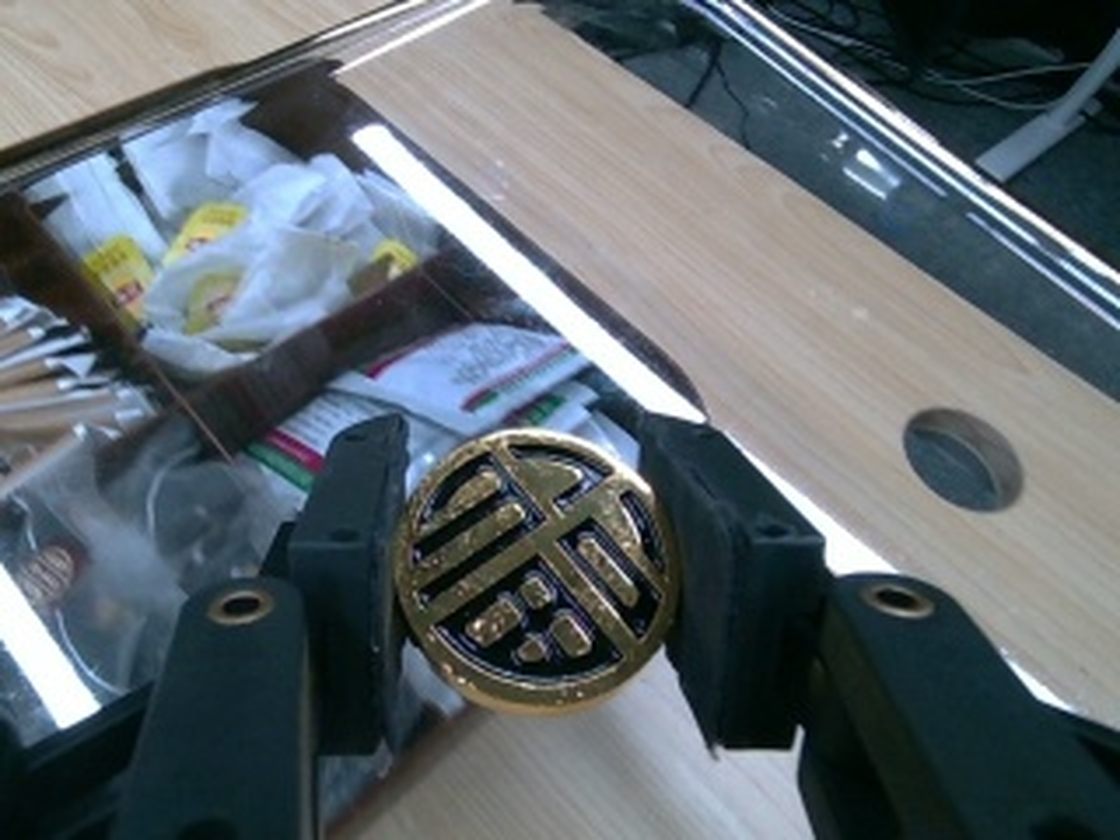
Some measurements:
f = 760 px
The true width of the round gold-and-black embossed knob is 0.03 m.
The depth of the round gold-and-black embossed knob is 0.09 m.
